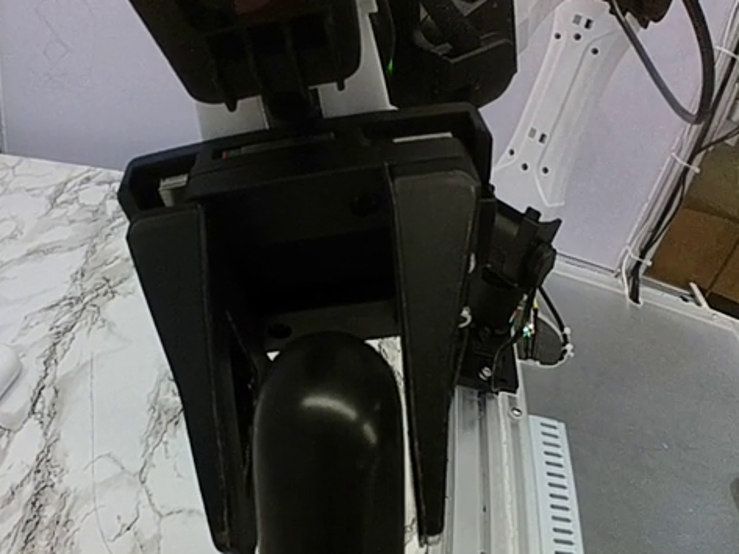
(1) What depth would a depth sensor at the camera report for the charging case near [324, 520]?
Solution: 7.1 cm
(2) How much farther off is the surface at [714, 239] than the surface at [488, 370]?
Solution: 182.5 cm
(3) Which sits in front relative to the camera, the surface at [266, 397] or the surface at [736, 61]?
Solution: the surface at [266, 397]
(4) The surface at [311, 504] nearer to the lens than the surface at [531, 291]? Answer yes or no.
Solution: yes
